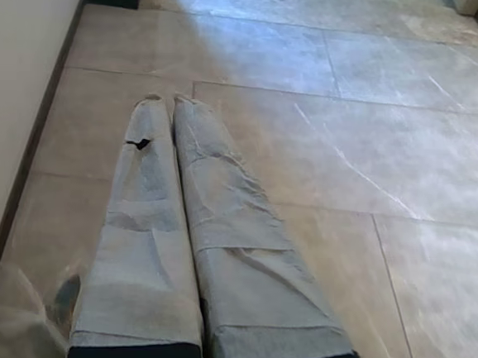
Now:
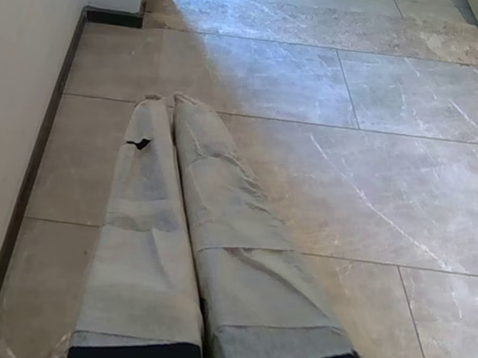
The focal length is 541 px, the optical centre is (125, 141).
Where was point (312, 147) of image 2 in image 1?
[296, 114]
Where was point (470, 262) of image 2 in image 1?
[439, 212]
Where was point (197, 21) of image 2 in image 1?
[190, 4]
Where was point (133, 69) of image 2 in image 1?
[130, 46]
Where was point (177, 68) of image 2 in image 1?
[171, 45]
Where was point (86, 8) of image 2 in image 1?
out of view
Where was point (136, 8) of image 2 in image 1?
out of view
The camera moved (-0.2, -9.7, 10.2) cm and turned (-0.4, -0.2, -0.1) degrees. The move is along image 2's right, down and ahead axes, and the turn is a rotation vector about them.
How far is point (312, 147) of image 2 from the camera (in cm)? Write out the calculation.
Match in image 1: (296, 114)
Lens distortion: small
With the camera's turn undone = (296, 114) rotated by (0.4, 0.2, 0.1) degrees = (298, 110)
Parallax in y = 110 - 147 = -37 px
Pixels from centre = 110 - 141 = -31 px
Depth = (focal length · move down - pixels from centre · move ahead) / parallax = (541 · (-9.7) - (-31) · 10.2) / (-37) = (-5247.7 - (-316.2)) / (-37) = -4931.5 / (-37) = 133.3 cm
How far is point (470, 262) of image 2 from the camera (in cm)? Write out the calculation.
Match in image 1: (439, 212)
Lens distortion: small
With the camera's turn undone = (439, 212) rotated by (0.4, 0.2, 0.1) degrees = (441, 209)
Parallax in y = 209 - 262 = -53 px
Pixels from centre = 209 - 141 = 68 px
Depth = (focal length · move down - pixels from centre · move ahead) / parallax = (541 · (-9.7) - 68 · 10.2) / (-53) = (-5247.7 - 693.6) / (-53) = -5941.3 / (-53) = 112.1 cm
